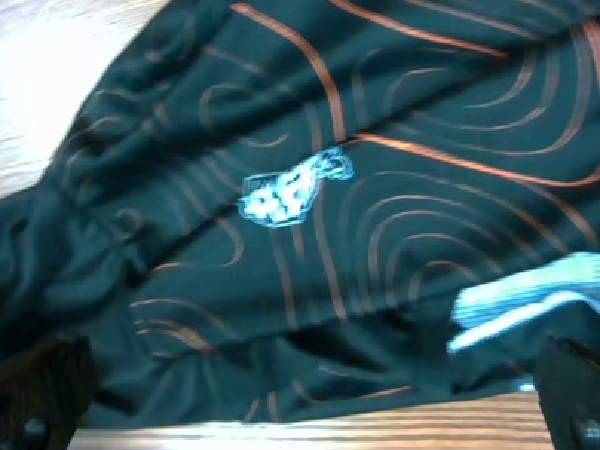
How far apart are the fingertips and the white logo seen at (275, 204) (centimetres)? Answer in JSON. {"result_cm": 14.5}
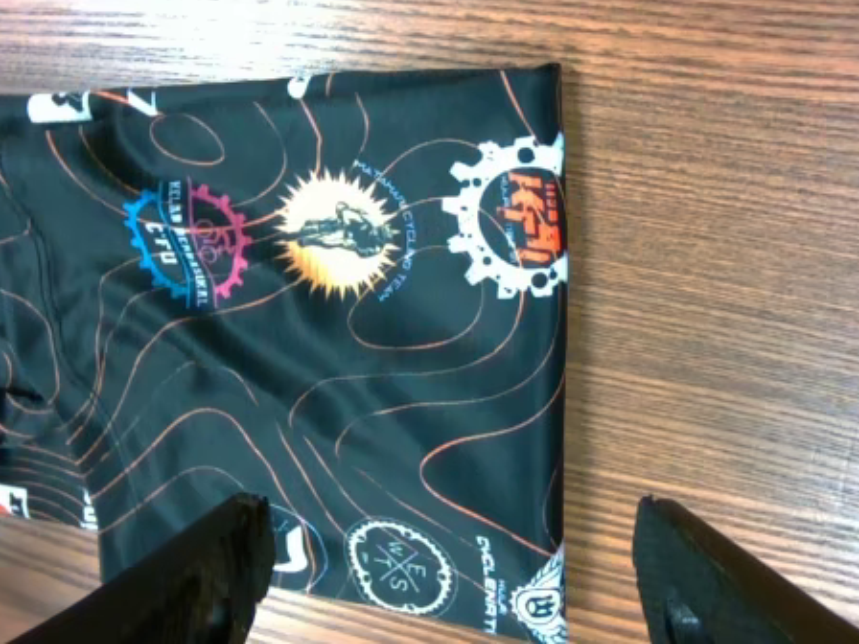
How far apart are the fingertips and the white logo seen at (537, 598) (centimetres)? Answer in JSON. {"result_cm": 13.2}
